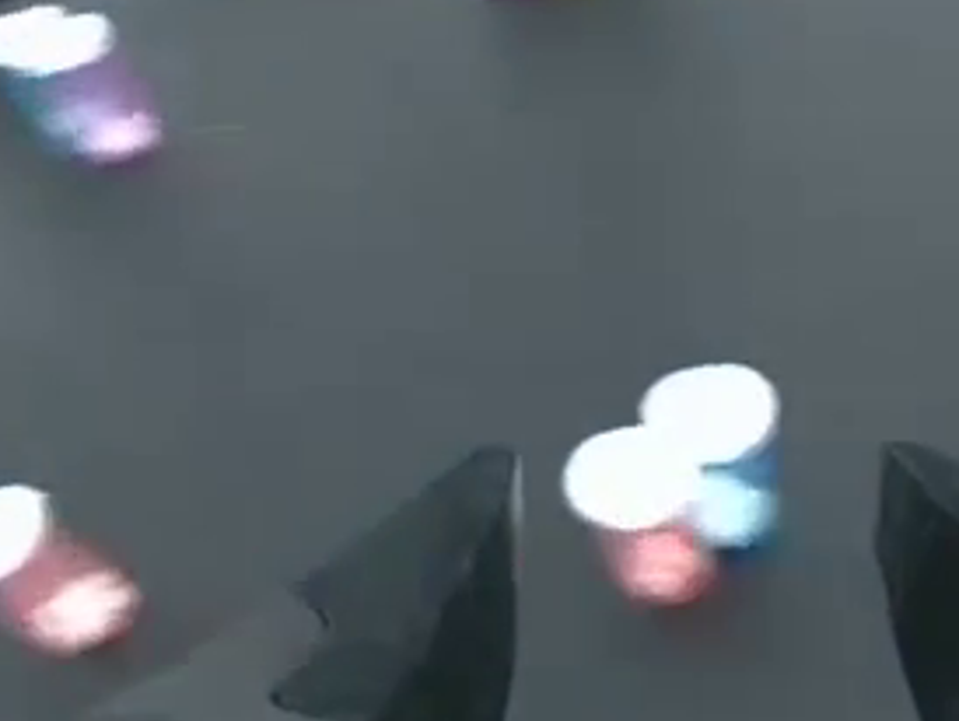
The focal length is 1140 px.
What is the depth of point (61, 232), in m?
0.480
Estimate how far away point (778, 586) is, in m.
0.326
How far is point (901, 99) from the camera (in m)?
0.430
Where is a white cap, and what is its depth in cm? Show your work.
Position in the image: (708, 404)
Opposite edges: (642, 414), (778, 414)
Apparent size = 778 - 642 = 136 px
True size ~ 3.5 cm
Distance = focal length * true size / apparent size = 1140 * 3.5 / 136 = 29.3 cm
